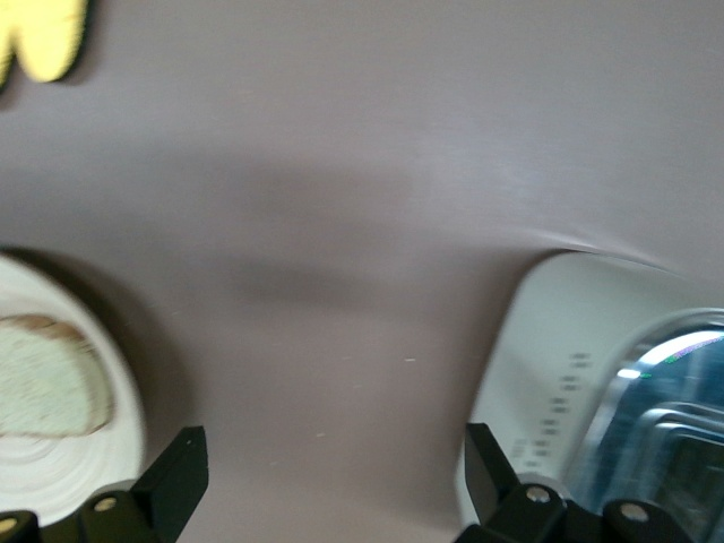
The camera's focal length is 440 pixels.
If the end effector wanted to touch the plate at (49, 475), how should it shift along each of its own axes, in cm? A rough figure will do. Left 28 centimeters / down 16 centimeters / forward 23 centimeters.
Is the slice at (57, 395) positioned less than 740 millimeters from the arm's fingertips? Yep.
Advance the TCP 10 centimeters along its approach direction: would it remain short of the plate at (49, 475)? Yep.
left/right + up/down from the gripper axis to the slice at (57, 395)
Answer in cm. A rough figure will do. Left 25 centimeters / down 7 centimeters.
